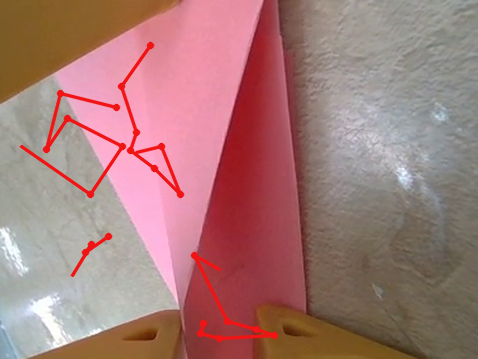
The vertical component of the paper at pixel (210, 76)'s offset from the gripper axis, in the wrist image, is 4.5 centimeters up.
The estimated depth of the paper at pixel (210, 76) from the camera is 8.6 centimeters.
